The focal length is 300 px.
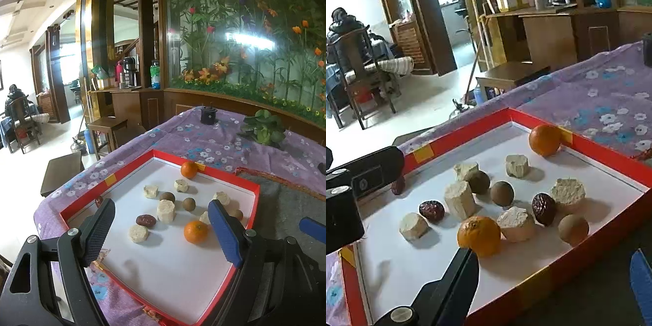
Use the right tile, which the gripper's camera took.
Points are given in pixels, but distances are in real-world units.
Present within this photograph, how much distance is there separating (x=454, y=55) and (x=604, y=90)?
3.98 m

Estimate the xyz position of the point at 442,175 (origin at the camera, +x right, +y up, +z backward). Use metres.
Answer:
(-0.056, -0.015, -0.367)

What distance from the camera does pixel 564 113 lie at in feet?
1.40

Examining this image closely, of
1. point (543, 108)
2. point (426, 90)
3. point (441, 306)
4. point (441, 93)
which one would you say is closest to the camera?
point (441, 306)

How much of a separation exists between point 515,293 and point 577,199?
10.4 centimetres

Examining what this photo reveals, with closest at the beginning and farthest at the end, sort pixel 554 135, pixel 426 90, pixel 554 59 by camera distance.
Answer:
pixel 554 135, pixel 554 59, pixel 426 90

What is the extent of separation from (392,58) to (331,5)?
197.4 cm

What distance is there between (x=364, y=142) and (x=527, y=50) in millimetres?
1686

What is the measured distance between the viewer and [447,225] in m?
0.28

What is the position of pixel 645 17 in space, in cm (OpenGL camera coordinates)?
(72.5, 73.1, -121.8)

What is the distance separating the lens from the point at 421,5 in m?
3.39

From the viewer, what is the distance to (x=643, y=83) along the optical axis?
1.479 feet

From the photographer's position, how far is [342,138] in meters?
3.04

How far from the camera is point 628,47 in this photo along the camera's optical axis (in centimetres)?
58.6

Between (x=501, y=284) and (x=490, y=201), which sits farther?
(x=490, y=201)

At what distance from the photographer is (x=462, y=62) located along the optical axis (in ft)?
13.06

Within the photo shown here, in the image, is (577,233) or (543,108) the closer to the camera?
(577,233)

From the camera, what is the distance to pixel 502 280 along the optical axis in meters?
0.21

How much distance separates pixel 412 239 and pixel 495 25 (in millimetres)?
2142

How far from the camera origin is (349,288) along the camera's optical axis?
217 millimetres

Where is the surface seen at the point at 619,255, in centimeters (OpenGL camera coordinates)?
(9.5, -6.9, -20.3)

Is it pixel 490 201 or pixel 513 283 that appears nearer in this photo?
pixel 513 283

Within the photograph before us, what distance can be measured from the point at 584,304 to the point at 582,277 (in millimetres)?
22
